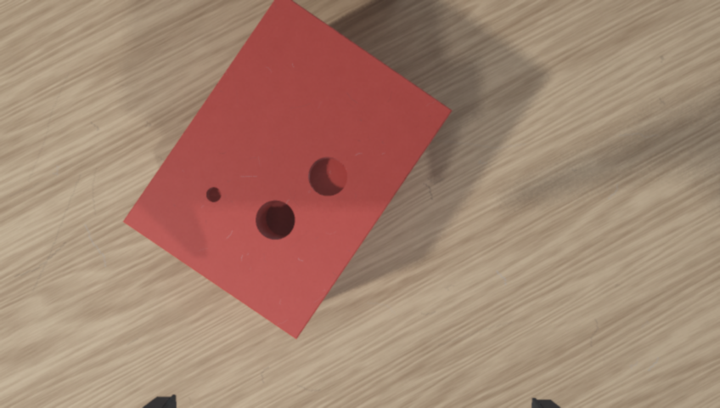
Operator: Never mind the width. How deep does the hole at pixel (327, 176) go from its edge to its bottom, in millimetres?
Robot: 7
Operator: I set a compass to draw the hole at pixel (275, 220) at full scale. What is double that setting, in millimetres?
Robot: 14
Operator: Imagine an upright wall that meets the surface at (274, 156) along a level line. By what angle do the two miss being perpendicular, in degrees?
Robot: 0
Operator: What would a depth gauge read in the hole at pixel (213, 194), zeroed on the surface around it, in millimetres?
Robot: 4
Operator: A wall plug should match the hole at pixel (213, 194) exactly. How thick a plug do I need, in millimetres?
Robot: 5
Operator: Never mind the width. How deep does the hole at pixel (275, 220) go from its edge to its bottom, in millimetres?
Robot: 22
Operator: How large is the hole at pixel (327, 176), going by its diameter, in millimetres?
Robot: 14
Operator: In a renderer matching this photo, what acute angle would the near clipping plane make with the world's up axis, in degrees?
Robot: 89
